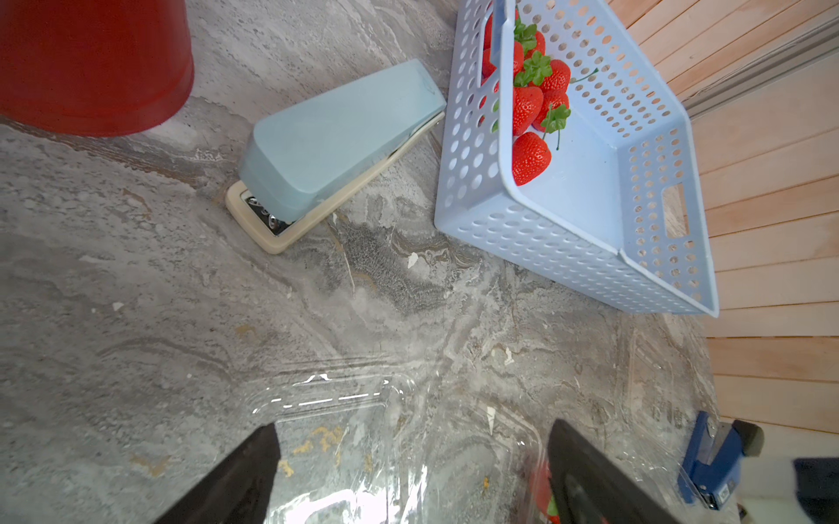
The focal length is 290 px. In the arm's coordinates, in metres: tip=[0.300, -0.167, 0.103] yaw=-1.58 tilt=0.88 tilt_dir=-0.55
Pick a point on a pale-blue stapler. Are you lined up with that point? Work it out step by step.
Pale-blue stapler: pixel (340, 135)
Going straight down, the gripper lands at: (329, 396)
Gap right in the picture ≈ -0.023 m (as if seen from straight overhead; perspective puts the point's pixel right of the landing spot)
Gap up in the picture ≈ 0.112 m
Picture right, in the arm's axes = (cos(yaw), sin(yaw)) = (cos(-1.58), sin(-1.58)) = (-0.009, -1.000)
Picture up, in the arm's axes = (-sin(yaw), cos(yaw)) = (1.000, -0.009)
Move = gap right × picture right + gap up × picture up = -0.023 × (-0.009, -1.000) + 0.112 × (1.000, -0.009) = (0.112, 0.022) m
New position = tip + move = (0.300, -0.167) + (0.112, 0.022) = (0.412, -0.145) m
Distance to move = √(0.112² + 0.022²) = 0.114 m
Lined up (within 0.02 m)? 0.114 ≥ 0.02, so no
